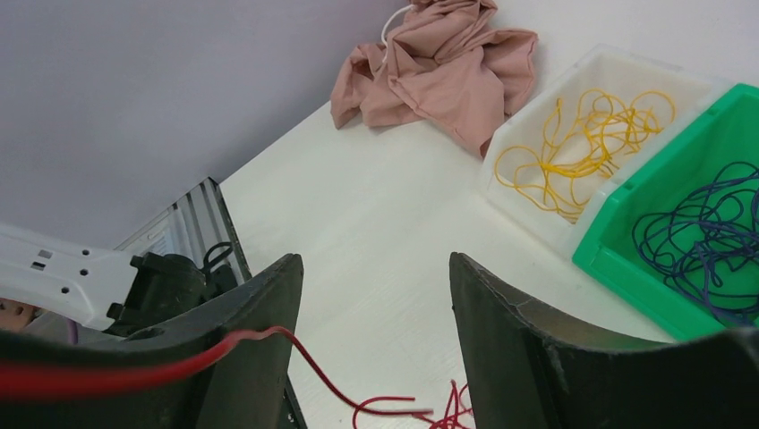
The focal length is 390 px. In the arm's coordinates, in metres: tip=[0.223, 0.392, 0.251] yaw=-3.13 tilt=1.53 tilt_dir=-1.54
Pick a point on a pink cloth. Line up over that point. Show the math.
Pink cloth: pixel (454, 76)
Where the gripper would land: (483, 389)
Gap right in the image ≈ 0.029 m (measured in the arm's xy plane; from this camera angle, the point appears left of the landing spot)
Gap up in the image ≈ 0.368 m
Image right, in the arm's axes = (cos(yaw), sin(yaw)) = (cos(-3.13), sin(-3.13)) = (-1.000, -0.012)
Image up, in the arm's axes = (-sin(yaw), cos(yaw)) = (0.012, -1.000)
Move = gap right × image right + gap up × image up = 0.029 × (-1.000, -0.012) + 0.368 × (0.012, -1.000) = (-0.025, -0.368) m
New position = tip + move = (0.223, 0.392) + (-0.025, -0.368) = (0.198, 0.024) m
Length of the move = √((-0.025)² + (-0.368)²) = 0.369 m
Lined up already (within 0.02 m)? 0.369 ≥ 0.02, so no
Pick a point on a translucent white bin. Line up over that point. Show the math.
Translucent white bin: pixel (612, 71)
Where the gripper would land: (483, 389)
Gap right in the image ≈ 0.178 m
Gap up in the image ≈ 0.256 m
Image right, in the arm's axes = (cos(yaw), sin(yaw)) = (cos(-3.13), sin(-3.13)) = (-1.000, -0.012)
Image up, in the arm's axes = (-sin(yaw), cos(yaw)) = (0.012, -1.000)
Move = gap right × image right + gap up × image up = 0.178 × (-1.000, -0.012) + 0.256 × (0.012, -1.000) = (-0.175, -0.258) m
New position = tip + move = (0.223, 0.392) + (-0.175, -0.258) = (0.048, 0.134) m
Length of the move = √((-0.175)² + (-0.258)²) = 0.312 m
Lined up already (within 0.02 m)? 0.312 ≥ 0.02, so no
